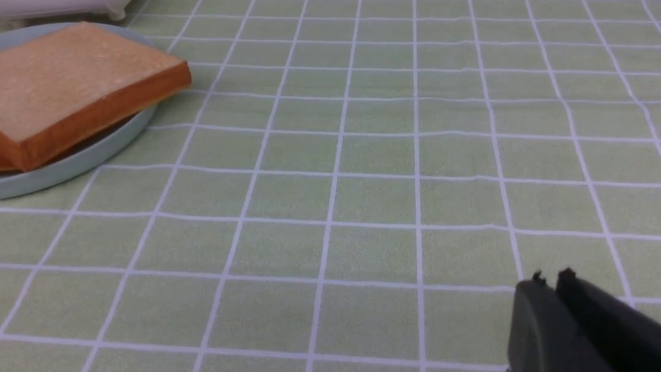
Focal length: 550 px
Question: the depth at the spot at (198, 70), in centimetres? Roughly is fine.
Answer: 41 centimetres.

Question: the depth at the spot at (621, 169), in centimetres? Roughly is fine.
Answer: 31 centimetres.

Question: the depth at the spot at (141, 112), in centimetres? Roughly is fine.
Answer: 35 centimetres.

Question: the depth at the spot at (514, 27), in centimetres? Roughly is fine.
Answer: 43 centimetres.

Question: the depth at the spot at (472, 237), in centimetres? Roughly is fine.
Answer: 28 centimetres.

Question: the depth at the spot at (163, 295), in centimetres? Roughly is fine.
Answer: 27 centimetres.

